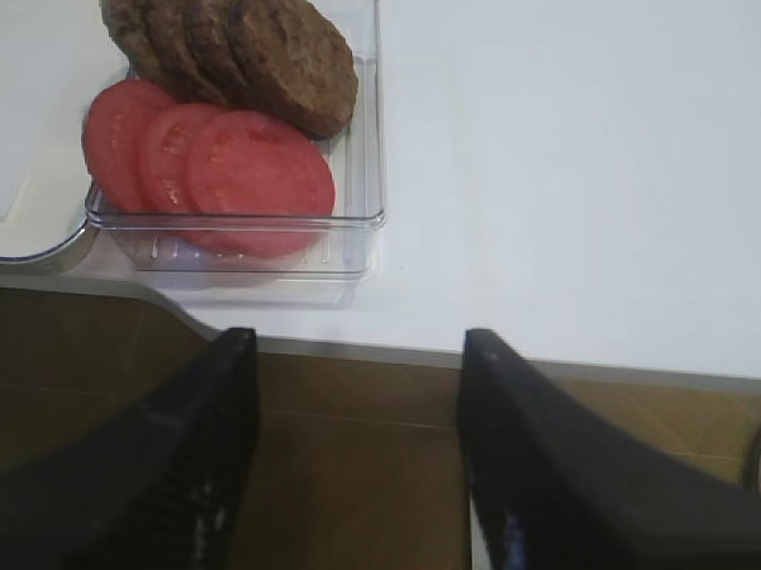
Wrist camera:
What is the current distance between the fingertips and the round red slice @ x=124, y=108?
Approximately 8.8 inches.
